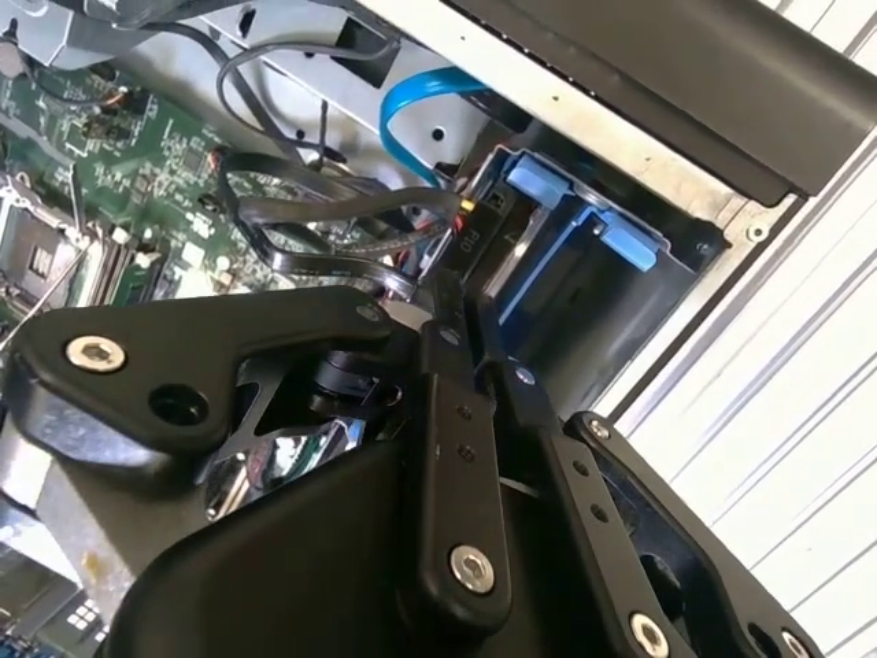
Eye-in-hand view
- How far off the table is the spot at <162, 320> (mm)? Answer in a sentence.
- Relative to the table, the height of the spot at <162, 320> is 260 mm.
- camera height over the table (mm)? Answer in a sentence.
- The lens's height over the table is 326 mm.
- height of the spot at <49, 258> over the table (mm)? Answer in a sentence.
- Relative to the table, the height of the spot at <49, 258> is 42 mm.
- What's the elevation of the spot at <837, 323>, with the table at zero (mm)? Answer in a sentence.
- Relative to the table, the height of the spot at <837, 323> is 0 mm.
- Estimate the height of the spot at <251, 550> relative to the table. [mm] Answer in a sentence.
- The spot at <251, 550> is 281 mm above the table.
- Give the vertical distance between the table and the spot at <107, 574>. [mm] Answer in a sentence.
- Measured up from the table, the spot at <107, 574> is at 286 mm.
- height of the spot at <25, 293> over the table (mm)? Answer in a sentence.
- Relative to the table, the height of the spot at <25, 293> is 43 mm.
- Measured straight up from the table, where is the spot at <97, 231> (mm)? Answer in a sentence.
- The spot at <97, 231> is 38 mm above the table.
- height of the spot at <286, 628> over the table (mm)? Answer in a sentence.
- The spot at <286, 628> is 287 mm above the table.
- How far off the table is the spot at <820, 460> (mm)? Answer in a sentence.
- Measured up from the table, the spot at <820, 460> is at 0 mm.
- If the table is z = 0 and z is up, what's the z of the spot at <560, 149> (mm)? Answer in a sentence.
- Relative to the table, the height of the spot at <560, 149> is 158 mm.
